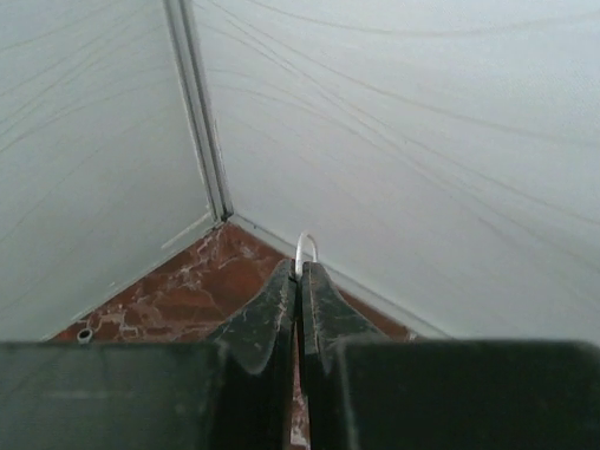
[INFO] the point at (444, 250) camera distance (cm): 56.4
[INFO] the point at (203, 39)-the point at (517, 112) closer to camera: point at (517, 112)
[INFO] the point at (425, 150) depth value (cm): 50.3
